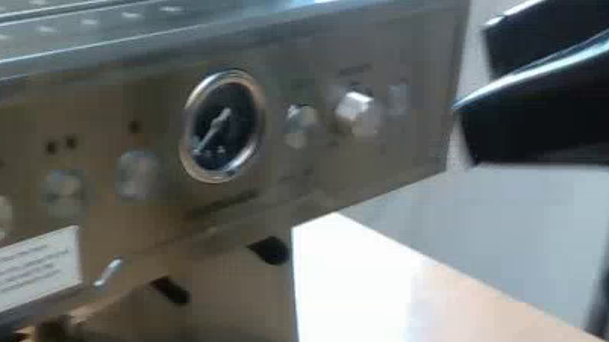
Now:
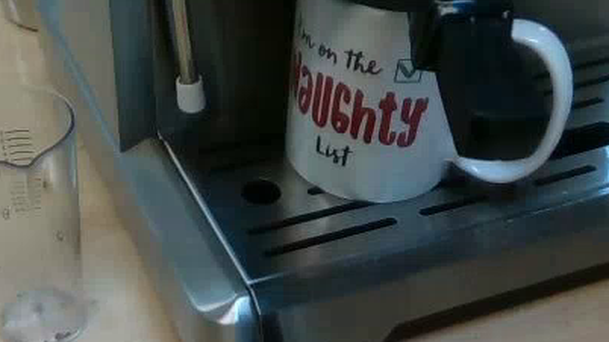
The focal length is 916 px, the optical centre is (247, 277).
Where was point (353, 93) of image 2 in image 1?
out of view
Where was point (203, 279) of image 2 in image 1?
out of view
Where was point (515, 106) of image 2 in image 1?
out of view
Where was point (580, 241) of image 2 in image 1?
out of view
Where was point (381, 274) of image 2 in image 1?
out of view
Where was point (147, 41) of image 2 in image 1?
out of view
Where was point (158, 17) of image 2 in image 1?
out of view
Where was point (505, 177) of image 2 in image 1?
out of view
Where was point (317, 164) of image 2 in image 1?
out of view
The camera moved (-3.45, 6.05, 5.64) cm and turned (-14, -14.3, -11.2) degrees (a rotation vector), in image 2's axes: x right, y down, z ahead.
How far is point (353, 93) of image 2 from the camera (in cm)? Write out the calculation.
Same point in image 1: out of view, so can't triangulate
Depth by eye ≈ 37.8 cm
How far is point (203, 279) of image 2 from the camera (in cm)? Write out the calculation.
Same point in image 1: out of view, so can't triangulate
Depth by eye ≈ 38.5 cm
